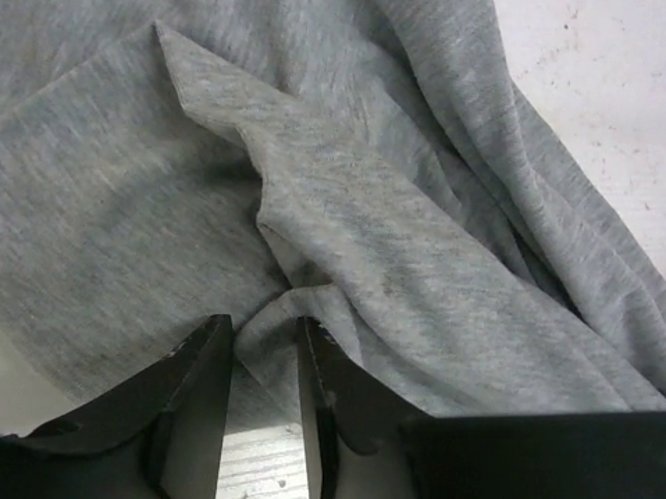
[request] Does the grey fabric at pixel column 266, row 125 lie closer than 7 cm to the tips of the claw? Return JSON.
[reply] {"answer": true}
